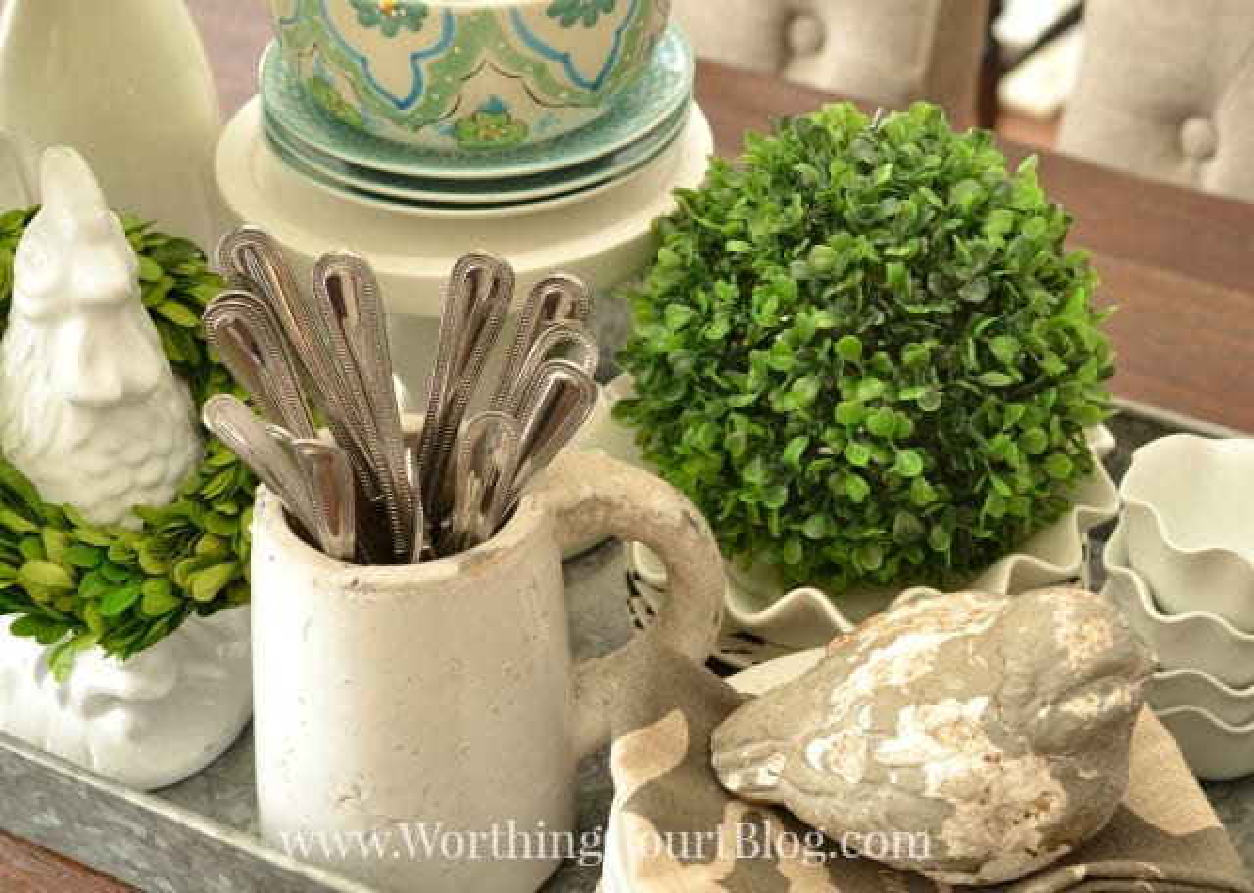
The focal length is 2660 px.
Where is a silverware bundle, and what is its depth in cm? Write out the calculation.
Pixel: (363, 408)
Endpoints: (214, 349), (575, 427)
Apparent size = √((575 - 214)² + (427 - 349)²) = 369 px
Physical size ≈ 14.5 cm
Depth = focal length · physical size / apparent size = 2660 · 14.5 / 369 = 104.5 cm
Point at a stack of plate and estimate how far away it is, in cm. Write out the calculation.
Pixel: (482, 171)
Endpoints: (279, 155), (678, 140)
Apparent size = √((678 - 279)² + (155 - 140)²) = 399 px
Physical size ≈ 18.5 cm
Depth = focal length · physical size / apparent size = 2660 · 18.5 / 399 = 123.3 cm
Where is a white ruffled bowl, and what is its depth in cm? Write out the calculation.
Pixel: (855, 606)
Endpoints: (651, 606), (1117, 512)
Apparent size = √((1117 - 651)² + (606 - 512)²) = 475 px
Physical size ≈ 21.2 cm
Depth = focal length · physical size / apparent size = 2660 · 21.2 / 475 = 118.7 cm
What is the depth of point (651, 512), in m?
1.073
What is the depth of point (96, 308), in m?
1.081
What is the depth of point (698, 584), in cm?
110.5
